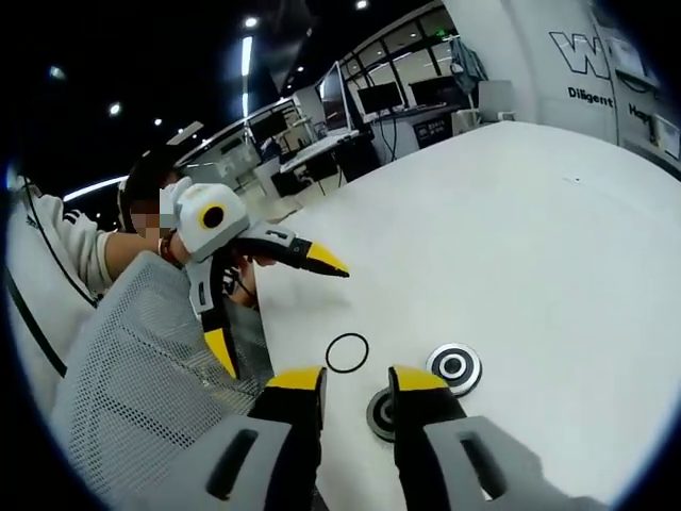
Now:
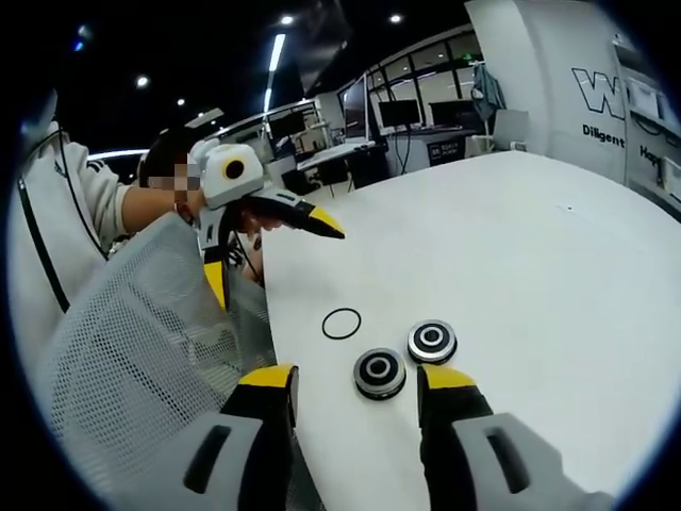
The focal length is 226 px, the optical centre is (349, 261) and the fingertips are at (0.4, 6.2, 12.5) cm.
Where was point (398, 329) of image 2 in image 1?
[409, 354]
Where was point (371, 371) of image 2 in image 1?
[386, 415]
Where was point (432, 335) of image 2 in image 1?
[453, 365]
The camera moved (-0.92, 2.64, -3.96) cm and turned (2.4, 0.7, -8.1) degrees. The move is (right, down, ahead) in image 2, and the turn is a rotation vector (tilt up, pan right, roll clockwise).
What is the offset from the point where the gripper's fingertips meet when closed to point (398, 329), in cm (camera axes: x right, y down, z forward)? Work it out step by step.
In image 1: (409, 354)
Lens distortion: too large to triangulate
Depth by eye ≈ 21.4 cm
Right of the camera ≈ 4.8 cm
Down from the camera ≈ 6.8 cm
Offset = (right, down, depth) - fingertips = (4.8, 6.8, 21.4) - (0.4, 6.2, 12.5) = (4.4, 0.6, 8.9) cm
Would the fingertips close on that exact spot? no
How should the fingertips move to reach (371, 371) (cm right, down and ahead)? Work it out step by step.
In image 1: (386, 415)
Lens distortion: too large to triangulate
Depth by eye ≈ 16.4 cm
Right of the camera ≈ 1.7 cm
Down from the camera ≈ 8.7 cm
Offset = (right, down, depth) - fingertips = (1.7, 8.7, 16.4) - (0.4, 6.2, 12.5) = (1.3, 2.5, 3.9) cm
Would the fingertips close on that exact spot? no
